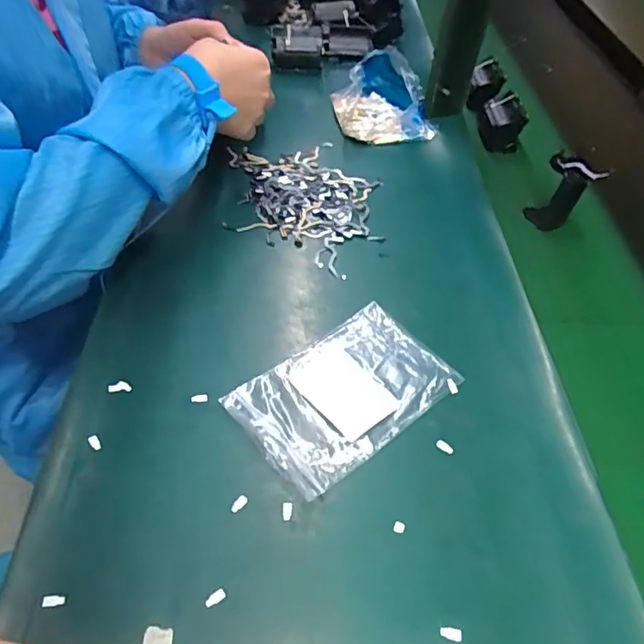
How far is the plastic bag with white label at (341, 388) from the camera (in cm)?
39.0
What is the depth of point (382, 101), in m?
0.61
